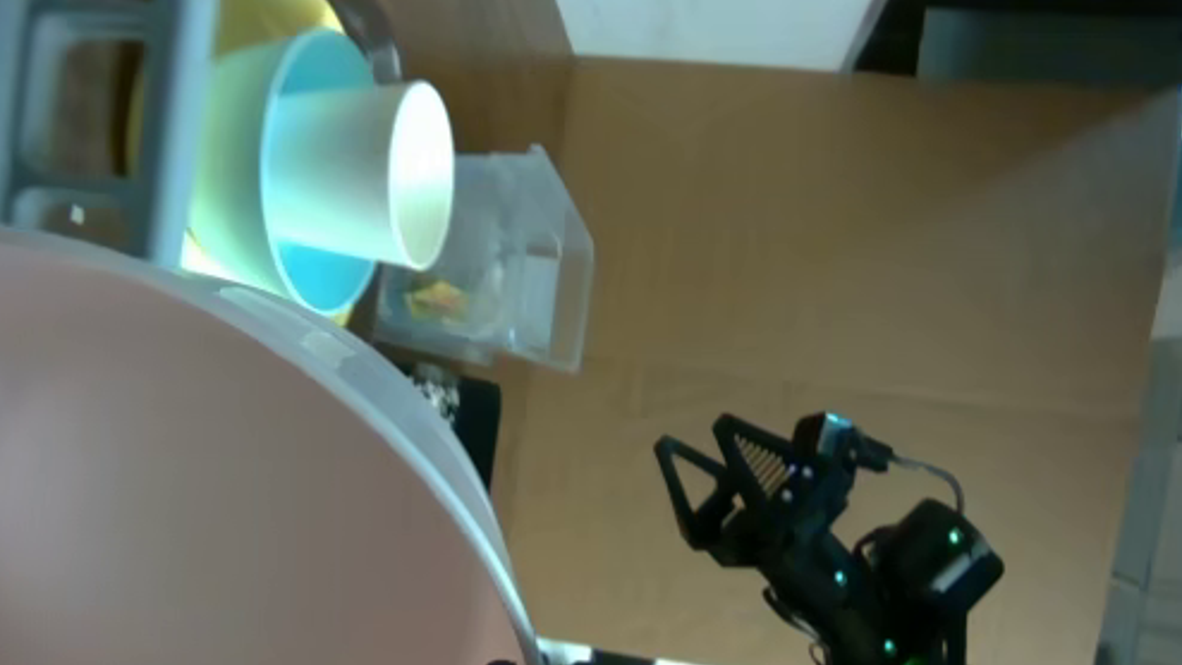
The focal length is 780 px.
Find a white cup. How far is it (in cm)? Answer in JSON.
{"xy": [360, 144], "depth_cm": 29.7}
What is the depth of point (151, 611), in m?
0.137
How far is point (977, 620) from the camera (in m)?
0.974
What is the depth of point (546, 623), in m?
1.081
